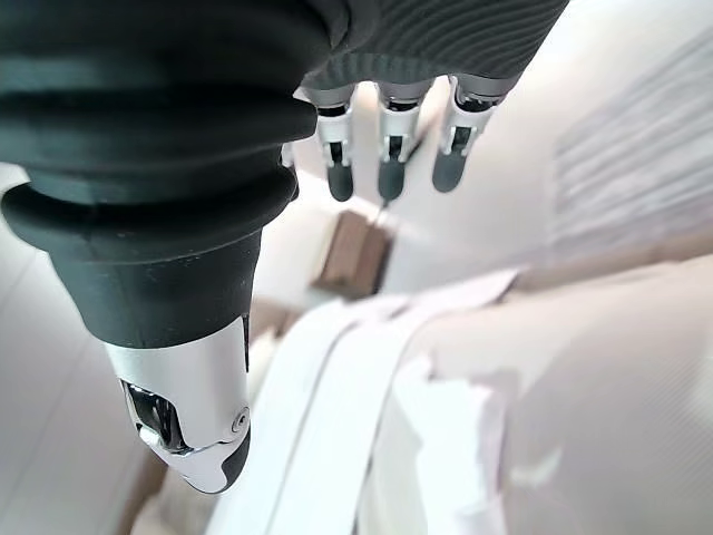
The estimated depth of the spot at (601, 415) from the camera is 23.3 cm.
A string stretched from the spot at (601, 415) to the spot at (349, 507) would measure 35.1 cm.
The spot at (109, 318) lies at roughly 6.7 cm from the camera.
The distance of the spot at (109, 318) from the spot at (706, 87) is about 107.7 cm.
